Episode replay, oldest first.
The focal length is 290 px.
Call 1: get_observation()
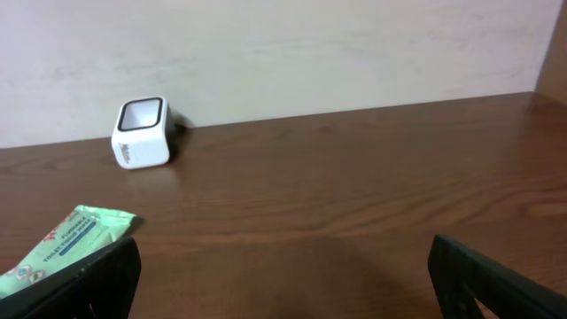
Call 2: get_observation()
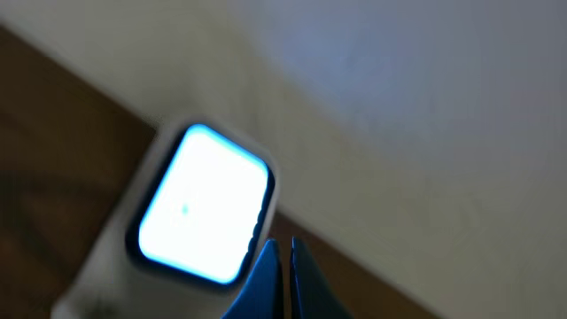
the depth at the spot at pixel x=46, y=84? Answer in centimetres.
20.8
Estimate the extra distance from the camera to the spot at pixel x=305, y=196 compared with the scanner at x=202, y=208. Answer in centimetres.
12.9
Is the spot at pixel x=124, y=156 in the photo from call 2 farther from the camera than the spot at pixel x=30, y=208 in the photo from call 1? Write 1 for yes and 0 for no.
0
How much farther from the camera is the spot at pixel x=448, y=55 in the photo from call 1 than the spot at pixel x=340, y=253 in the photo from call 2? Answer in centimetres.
21.6
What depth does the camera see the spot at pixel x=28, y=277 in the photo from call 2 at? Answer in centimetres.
15.4
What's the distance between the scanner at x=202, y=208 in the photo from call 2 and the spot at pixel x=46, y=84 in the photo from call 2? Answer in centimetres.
15.8
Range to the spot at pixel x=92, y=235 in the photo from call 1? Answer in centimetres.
31.8
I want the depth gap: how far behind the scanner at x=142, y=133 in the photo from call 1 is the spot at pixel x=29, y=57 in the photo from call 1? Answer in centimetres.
7.1
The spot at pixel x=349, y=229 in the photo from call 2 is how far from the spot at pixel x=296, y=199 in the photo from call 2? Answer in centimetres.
7.5
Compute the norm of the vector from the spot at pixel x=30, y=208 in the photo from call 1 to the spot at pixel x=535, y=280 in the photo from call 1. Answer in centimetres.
62.0
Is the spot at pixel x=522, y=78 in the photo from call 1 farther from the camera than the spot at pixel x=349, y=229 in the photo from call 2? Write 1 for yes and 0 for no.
1
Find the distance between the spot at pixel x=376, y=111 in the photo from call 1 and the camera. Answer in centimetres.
57.7
